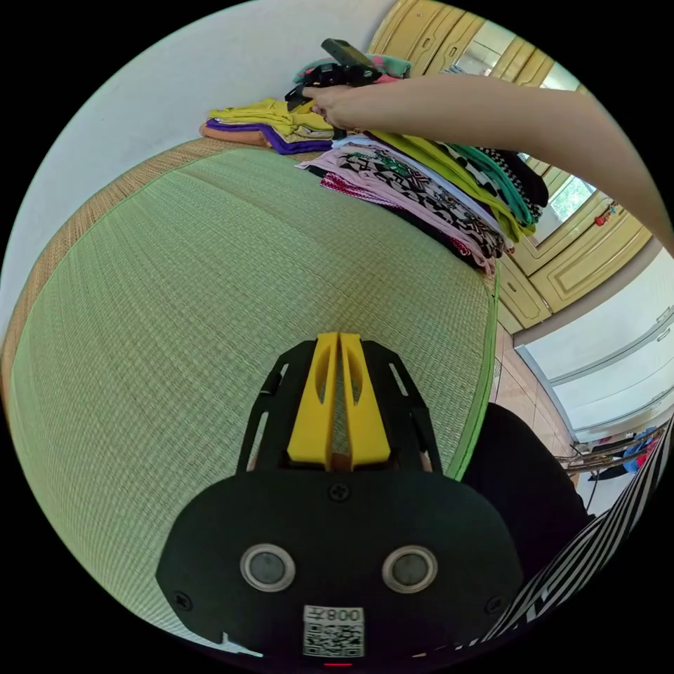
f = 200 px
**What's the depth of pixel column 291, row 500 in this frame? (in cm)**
4.5 cm

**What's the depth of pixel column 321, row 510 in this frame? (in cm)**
4.3 cm

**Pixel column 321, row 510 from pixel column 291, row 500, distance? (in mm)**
9 mm

